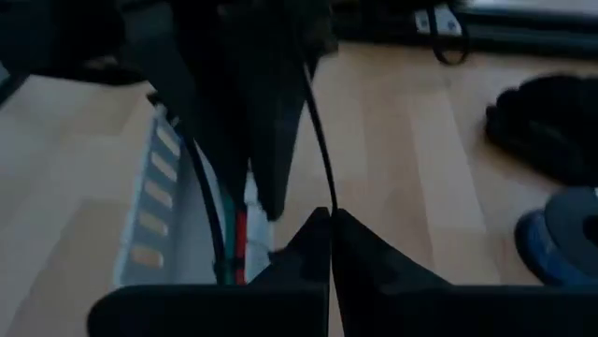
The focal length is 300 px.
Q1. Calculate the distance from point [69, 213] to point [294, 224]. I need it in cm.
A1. 16.8

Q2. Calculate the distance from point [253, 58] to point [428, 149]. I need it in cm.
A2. 20.4

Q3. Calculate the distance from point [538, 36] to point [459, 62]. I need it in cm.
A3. 9.7

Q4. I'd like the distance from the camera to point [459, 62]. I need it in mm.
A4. 338

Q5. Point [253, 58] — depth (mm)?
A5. 108

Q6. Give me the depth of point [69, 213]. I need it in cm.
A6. 22.3

